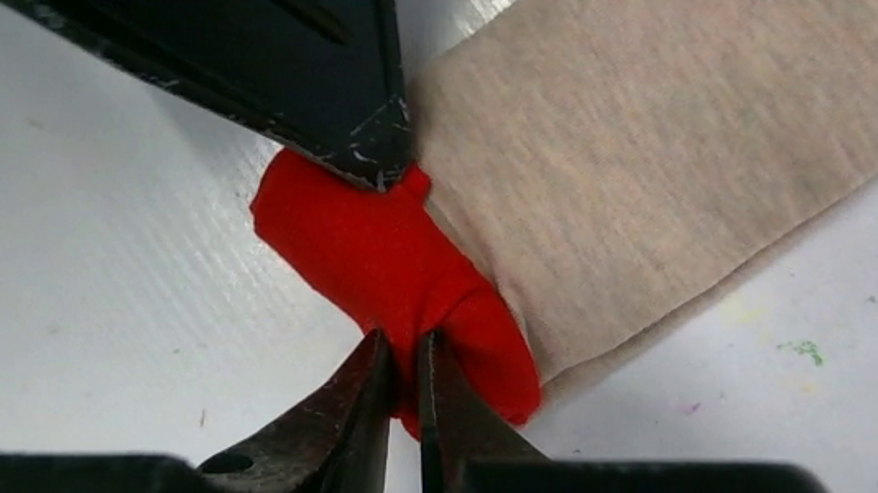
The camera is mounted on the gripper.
**Question:** What's the straight-line gap from fingertip to the red cuff near <367, 248>? In cm, please.
**Answer:** 2.5

**Question:** Is the beige fabric near <729, 59> on the gripper's right or left side?
**Answer:** right

**Question:** How far ahead of the fingertips, along the gripper's axis, is the beige fabric near <729, 59>? In cm, please.
**Answer:** 4.8

